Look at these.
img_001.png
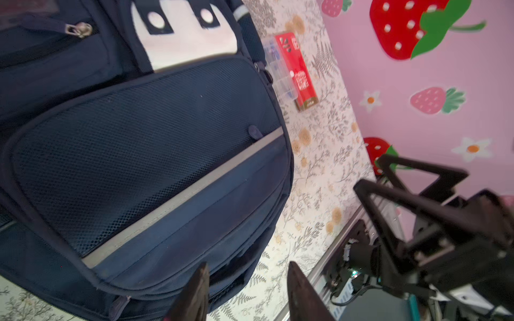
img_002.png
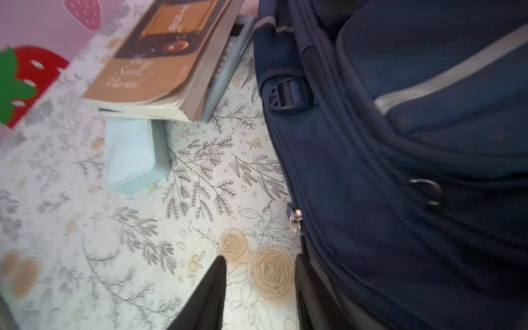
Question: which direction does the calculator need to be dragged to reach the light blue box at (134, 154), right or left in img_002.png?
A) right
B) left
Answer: B

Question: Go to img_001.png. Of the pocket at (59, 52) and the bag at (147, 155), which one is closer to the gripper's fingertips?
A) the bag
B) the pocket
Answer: A

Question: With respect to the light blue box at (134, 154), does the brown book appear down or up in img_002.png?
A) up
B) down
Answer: A

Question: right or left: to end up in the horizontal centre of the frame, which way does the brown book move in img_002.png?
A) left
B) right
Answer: B

